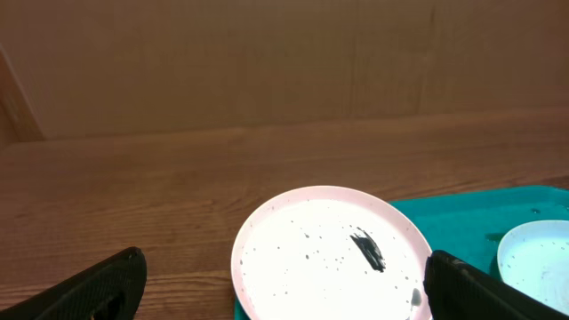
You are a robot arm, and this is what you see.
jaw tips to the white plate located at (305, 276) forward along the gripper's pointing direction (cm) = 12.2
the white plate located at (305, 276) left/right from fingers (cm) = 1.9 to the right
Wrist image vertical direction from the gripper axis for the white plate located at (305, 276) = down
